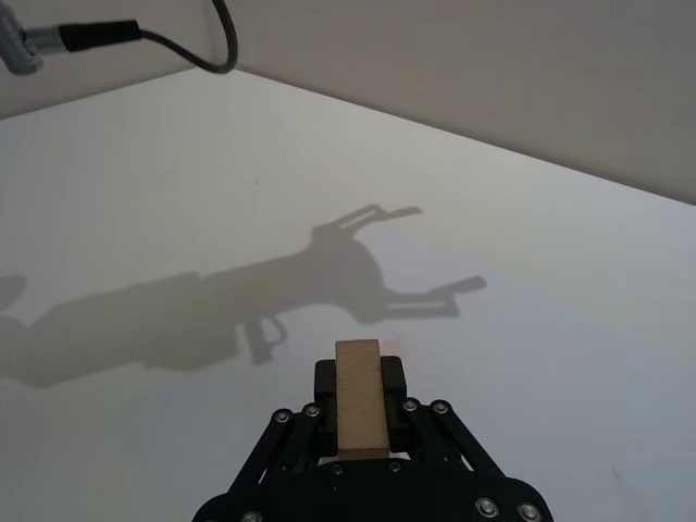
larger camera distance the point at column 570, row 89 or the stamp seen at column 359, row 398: The point at column 570, row 89
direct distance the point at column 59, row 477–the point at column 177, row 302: 0.108 m
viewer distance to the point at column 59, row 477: 0.189 m
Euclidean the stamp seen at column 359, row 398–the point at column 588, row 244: 0.234 m
